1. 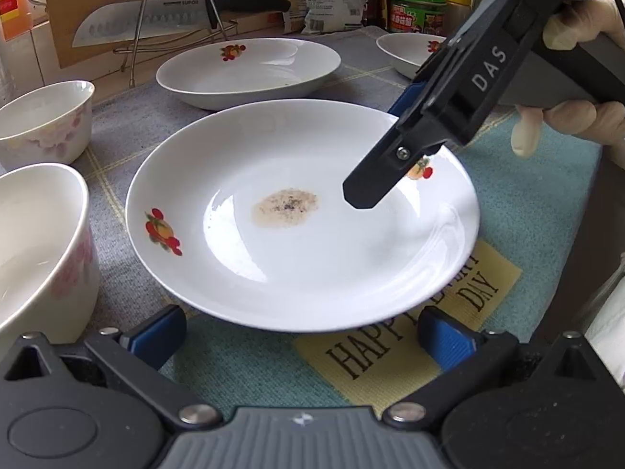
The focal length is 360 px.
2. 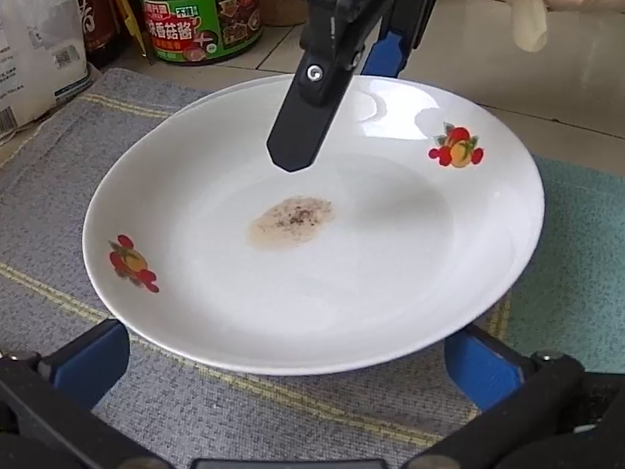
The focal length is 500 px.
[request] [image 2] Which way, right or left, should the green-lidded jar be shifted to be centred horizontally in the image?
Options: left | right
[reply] right
